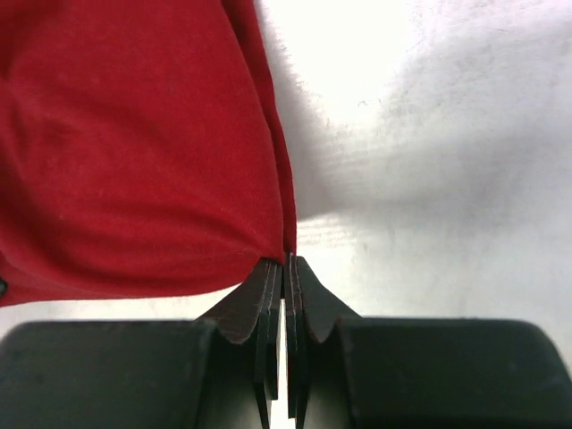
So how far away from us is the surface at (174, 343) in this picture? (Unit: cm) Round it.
Its depth is about 3 centimetres.

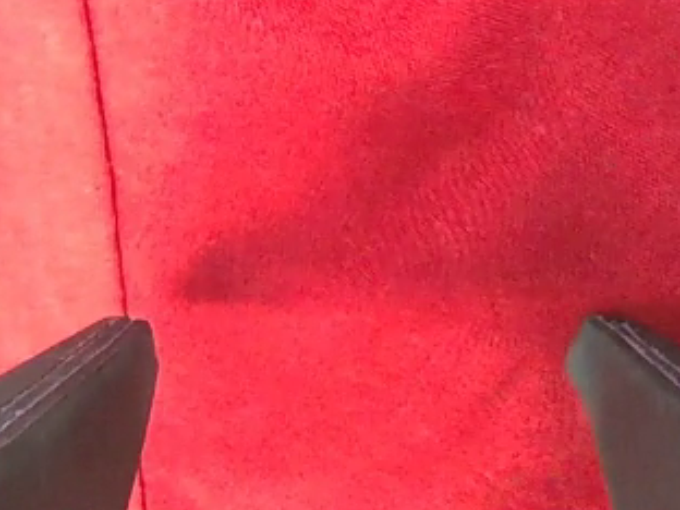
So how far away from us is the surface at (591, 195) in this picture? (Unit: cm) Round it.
Its depth is about 13 centimetres.

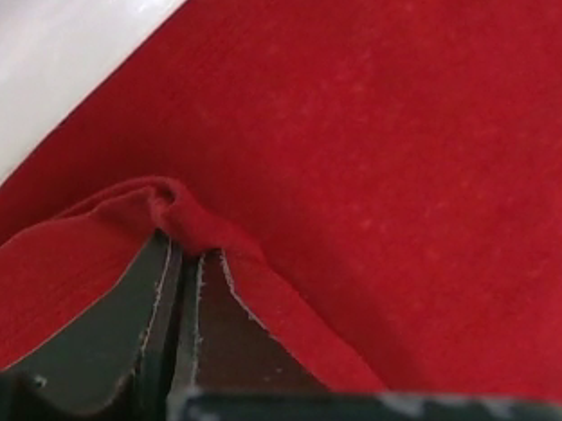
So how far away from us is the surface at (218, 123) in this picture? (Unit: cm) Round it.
Its depth is about 20 centimetres.

